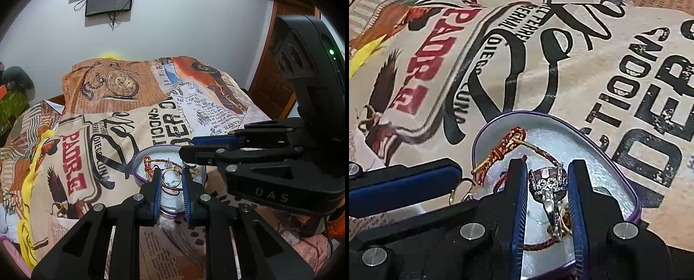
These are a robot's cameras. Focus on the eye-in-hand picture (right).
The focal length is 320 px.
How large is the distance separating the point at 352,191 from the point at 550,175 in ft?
0.343

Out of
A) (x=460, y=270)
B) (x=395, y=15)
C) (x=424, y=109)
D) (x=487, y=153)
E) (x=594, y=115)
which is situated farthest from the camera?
(x=395, y=15)

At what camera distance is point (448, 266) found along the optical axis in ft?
0.235

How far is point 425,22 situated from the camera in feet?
0.936

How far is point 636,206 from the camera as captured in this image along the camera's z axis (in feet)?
0.479

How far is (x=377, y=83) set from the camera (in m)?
0.278

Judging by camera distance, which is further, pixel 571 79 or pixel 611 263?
pixel 571 79

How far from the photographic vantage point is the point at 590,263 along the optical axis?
7.6 cm

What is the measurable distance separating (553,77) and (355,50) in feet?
1.758

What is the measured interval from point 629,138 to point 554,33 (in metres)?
0.121

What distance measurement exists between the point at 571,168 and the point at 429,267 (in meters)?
0.066

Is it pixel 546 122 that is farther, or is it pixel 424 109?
pixel 424 109

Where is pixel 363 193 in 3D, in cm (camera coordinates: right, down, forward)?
(-6.4, 2.4, 11.8)

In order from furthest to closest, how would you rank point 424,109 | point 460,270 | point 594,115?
point 424,109 → point 594,115 → point 460,270

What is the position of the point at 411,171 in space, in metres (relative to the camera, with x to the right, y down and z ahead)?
(-0.047, 0.015, 0.131)

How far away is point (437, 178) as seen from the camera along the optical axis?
0.137m

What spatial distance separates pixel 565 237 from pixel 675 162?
82 millimetres

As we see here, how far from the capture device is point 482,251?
0.261 ft

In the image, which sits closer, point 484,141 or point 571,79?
point 484,141

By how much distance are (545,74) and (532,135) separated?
6.1cm

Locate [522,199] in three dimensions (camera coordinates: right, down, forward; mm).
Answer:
(0, 19, 99)

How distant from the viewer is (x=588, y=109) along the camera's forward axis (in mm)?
213

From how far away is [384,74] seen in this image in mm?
276
